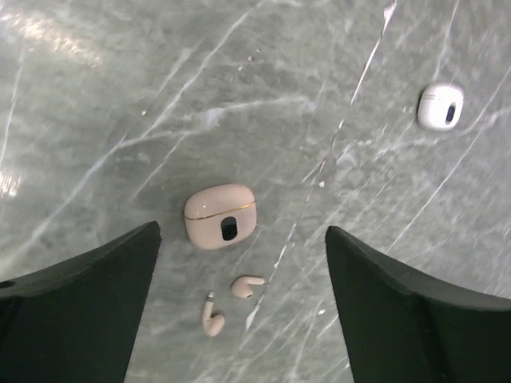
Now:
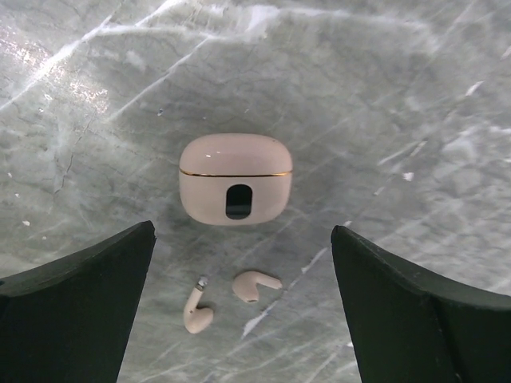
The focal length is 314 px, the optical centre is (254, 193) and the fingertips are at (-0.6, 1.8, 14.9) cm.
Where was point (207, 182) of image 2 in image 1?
[208, 221]
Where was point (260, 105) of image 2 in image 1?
[224, 165]
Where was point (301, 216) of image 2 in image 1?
[265, 229]
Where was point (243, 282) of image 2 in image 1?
[240, 285]
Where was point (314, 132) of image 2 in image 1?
[260, 173]
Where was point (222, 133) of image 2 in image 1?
[206, 188]
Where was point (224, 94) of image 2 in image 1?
[201, 164]
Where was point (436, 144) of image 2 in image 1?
[332, 161]
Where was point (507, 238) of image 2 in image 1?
[392, 206]
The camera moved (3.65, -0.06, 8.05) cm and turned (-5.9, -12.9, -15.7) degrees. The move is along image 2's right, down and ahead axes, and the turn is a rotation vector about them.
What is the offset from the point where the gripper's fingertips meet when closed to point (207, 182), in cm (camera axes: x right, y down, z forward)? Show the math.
In image 1: (208, 221)
Lens distortion: small
Corrected for the turn = (208, 221) rotated by (5.9, 12.9, 15.7) degrees = (277, 185)
Parallax in x = 277 - 207 = 70 px
Pixels from centre = 277 - 254 = 23 px
Depth = (focal length · move right - pixels from centre · move ahead) / parallax = (314 · 3.65 - 23 · 8.05) / 70 = (1146.1 - 185.15) / 70 = 960.95 / 70 = 13.7 cm
Right of the camera = (x - centre x) · depth / focal length = (207 - 254) · 13.7 / 314 = -2.1 cm
Down from the camera = (y - centre y) · depth / focal length = (182 - 193) · 13.7 / 314 = -0.5 cm
From the fingertips = (right, down, depth) - fingertips = (-2.1, -0.5, 13.7) - (-0.6, 1.8, 14.9) = (-1.5, -2.3, -1.2) cm
Would the fingertips close on that exact spot? no
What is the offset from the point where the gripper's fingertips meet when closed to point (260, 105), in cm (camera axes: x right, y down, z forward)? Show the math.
In image 1: (224, 165)
Lens distortion: small
Corrected for the turn = (224, 165) rotated by (5.9, 12.9, 15.7) degrees = (308, 134)
Parallax in x = 308 - 260 = 48 px
Pixels from centre = 308 - 254 = 54 px
Depth = (focal length · move right - pixels from centre · move ahead) / parallax = (314 · 3.65 - 54 · 8.05) / 48 = (1146.1 - 434.7) / 48 = 711.4 / 48 = 14.8 cm
Right of the camera = (x - centre x) · depth / focal length = (260 - 254) · 14.8 / 314 = 0.3 cm
Down from the camera = (y - centre y) · depth / focal length = (105 - 193) · 14.8 / 314 = -4.1 cm
From the fingertips = (right, down, depth) - fingertips = (0.3, -4.1, 14.8) - (-0.6, 1.8, 14.9) = (0.9, -5.9, -0.1) cm
Would the fingertips close on that exact spot? no
